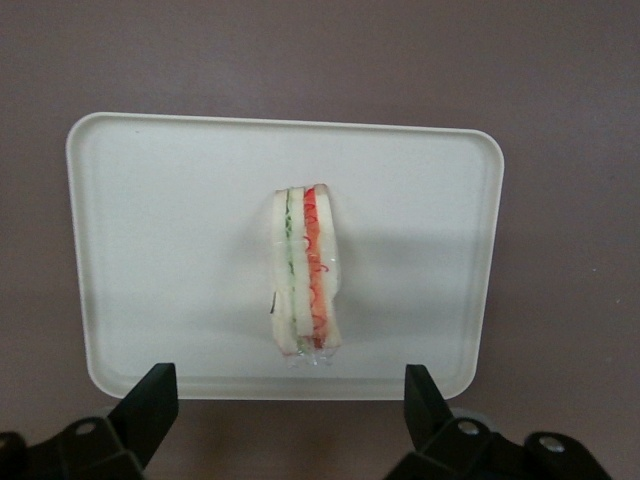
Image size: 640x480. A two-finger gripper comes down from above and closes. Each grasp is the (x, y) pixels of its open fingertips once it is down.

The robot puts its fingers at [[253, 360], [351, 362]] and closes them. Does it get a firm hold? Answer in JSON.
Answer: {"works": false, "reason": "misses"}

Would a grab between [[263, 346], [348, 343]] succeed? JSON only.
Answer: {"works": false, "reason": "off_balance"}

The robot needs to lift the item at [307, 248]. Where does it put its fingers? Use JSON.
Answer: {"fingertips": [[260, 271], [349, 268]]}

